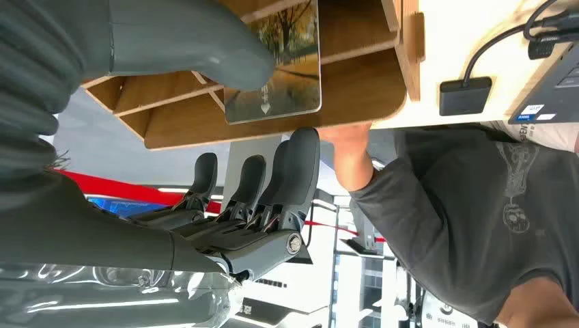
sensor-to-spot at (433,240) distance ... 48 cm
